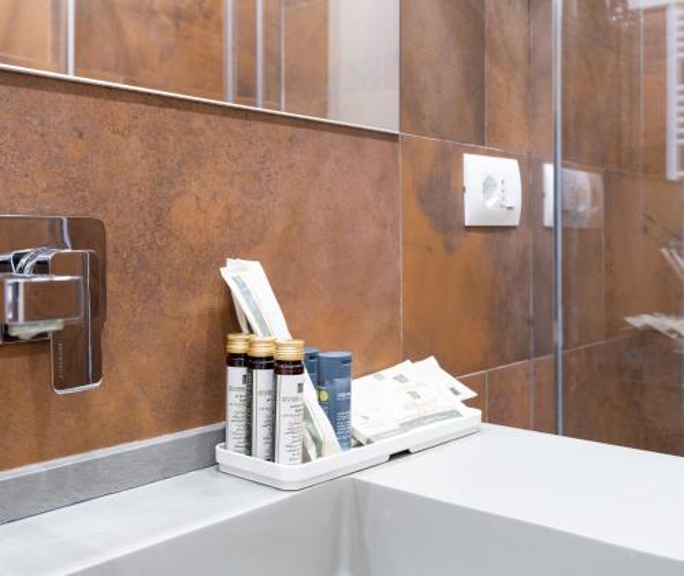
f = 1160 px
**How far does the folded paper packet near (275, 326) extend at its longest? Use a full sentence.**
Measured end to end, the folded paper packet near (275, 326) is approximately 7.4 inches.

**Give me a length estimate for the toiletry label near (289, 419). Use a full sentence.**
Taking its longest dimension, the toiletry label near (289, 419) measures about 2.9 inches.

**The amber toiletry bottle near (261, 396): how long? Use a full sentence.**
Based on the photo, the length of the amber toiletry bottle near (261, 396) is estimated at 4.0 inches.

